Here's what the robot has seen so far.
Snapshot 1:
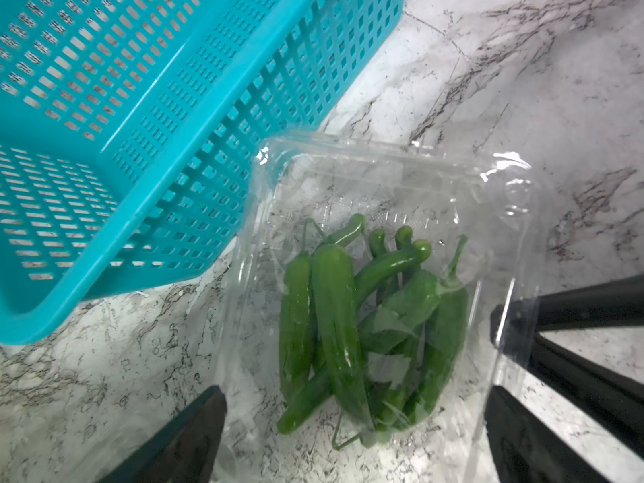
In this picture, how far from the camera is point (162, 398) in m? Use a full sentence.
The z-distance from the camera to point (162, 398) is 0.22 meters.
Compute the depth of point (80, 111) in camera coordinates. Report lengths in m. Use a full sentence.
The estimated depth of point (80, 111) from the camera is 0.28 meters.
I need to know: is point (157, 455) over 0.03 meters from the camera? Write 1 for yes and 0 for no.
1
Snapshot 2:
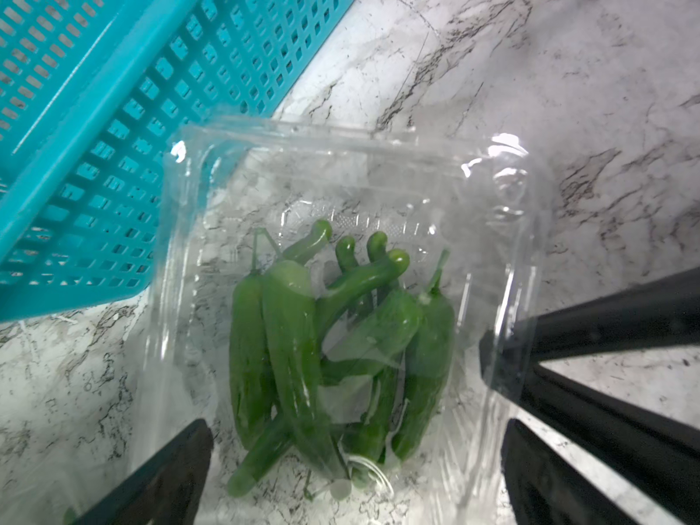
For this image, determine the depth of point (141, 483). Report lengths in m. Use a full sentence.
The scene depth at point (141, 483) is 0.07 meters.
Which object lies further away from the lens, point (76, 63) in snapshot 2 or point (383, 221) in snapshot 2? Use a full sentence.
Depth comparison of point (76, 63) in snapshot 2 and point (383, 221) in snapshot 2: the farther is point (76, 63) in snapshot 2.
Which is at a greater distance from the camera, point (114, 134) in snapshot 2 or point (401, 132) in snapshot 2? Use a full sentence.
Comparing point (401, 132) in snapshot 2 and point (114, 134) in snapshot 2, the more distant object is point (401, 132) in snapshot 2.
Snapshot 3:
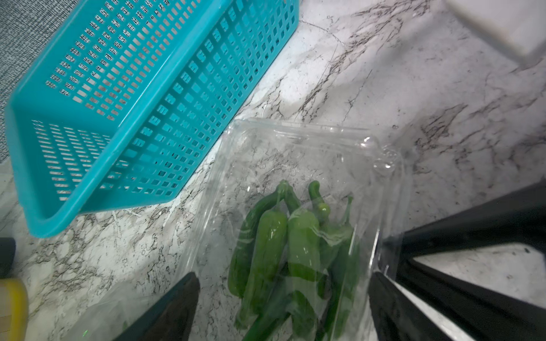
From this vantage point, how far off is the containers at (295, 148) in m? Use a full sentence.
The camera sees the containers at (295, 148) at a depth of 0.19 meters.
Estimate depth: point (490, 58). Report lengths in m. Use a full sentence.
From the lens, point (490, 58) is about 0.15 meters away.
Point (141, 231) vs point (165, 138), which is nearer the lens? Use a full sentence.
Between point (141, 231) and point (165, 138), the one that comes first in depth is point (165, 138).
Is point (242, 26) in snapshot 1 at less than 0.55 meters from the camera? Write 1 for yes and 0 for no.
1
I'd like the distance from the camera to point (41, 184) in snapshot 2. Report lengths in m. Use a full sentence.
The distance between the lens and point (41, 184) in snapshot 2 is 0.10 meters.
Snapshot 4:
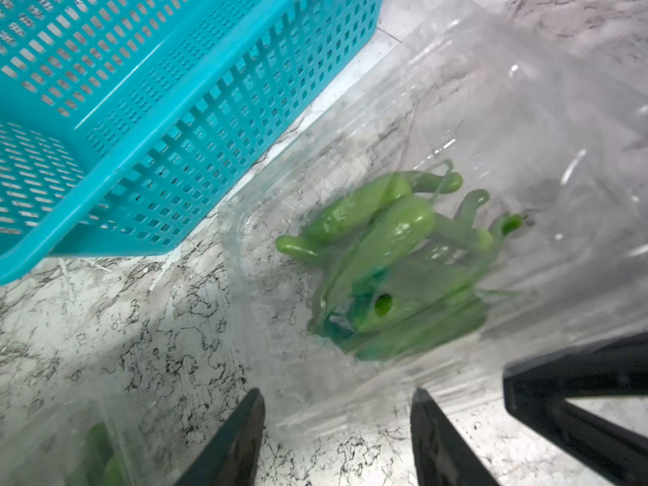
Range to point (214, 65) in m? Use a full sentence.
From the viewpoint of this photo, point (214, 65) is 0.13 meters away.
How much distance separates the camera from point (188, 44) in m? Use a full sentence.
Point (188, 44) sits 0.30 meters from the camera.
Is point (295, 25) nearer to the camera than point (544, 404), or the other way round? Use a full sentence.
Checking point (544, 404) against point (295, 25), the one with less depth is point (544, 404).
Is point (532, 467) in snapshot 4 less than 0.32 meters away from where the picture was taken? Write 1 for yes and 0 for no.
1
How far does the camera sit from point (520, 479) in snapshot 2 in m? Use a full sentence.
The distance between the lens and point (520, 479) in snapshot 2 is 0.08 meters.
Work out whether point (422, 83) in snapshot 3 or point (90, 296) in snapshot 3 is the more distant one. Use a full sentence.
Ranking point (422, 83) in snapshot 3 and point (90, 296) in snapshot 3 by depth, the farther comes out as point (90, 296) in snapshot 3.
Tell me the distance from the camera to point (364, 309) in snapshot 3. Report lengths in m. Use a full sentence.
Judging by eye, point (364, 309) in snapshot 3 is 0.14 meters from the camera.
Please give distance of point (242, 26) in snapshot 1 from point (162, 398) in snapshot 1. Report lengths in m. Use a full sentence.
The distance from point (242, 26) in snapshot 1 to point (162, 398) in snapshot 1 is 0.32 meters.
